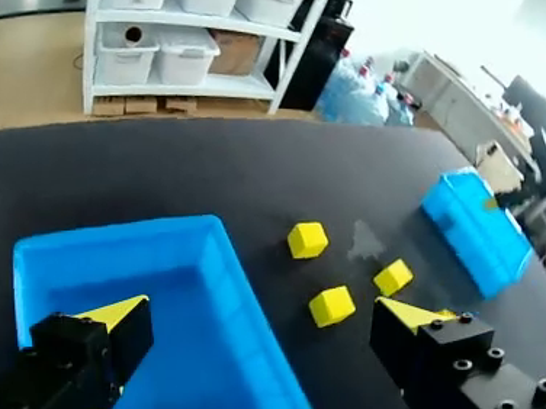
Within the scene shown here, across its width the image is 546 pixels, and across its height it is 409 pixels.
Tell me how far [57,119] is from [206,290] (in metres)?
1.490

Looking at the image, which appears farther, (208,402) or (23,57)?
(23,57)

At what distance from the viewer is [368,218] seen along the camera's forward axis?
430 mm

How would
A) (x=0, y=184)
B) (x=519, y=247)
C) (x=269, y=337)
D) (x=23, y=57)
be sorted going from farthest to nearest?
(x=23, y=57) → (x=519, y=247) → (x=0, y=184) → (x=269, y=337)

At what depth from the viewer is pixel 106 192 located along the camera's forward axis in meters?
0.300

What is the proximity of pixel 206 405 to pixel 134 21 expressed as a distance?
1.389 m

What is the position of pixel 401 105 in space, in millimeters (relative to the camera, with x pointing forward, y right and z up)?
(1762, 827, 626)

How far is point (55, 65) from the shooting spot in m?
1.446

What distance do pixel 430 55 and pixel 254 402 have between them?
3291mm

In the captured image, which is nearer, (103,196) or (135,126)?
(103,196)

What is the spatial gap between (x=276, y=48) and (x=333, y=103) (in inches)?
20.16

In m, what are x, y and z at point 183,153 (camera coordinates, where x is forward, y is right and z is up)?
(0.381, -0.115, 0.066)

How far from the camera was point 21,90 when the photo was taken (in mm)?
1224

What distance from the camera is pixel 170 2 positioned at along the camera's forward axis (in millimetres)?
1178

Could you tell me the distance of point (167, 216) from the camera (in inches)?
12.33

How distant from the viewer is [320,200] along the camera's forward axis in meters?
0.417

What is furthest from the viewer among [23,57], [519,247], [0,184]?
[23,57]

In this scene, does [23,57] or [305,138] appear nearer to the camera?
[305,138]

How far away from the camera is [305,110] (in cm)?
200.3

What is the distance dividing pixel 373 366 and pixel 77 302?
0.296 metres

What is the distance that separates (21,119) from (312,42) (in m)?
1.665

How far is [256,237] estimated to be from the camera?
1.117 feet

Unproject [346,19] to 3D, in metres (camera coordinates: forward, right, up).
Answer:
(1.604, 0.466, 1.135)
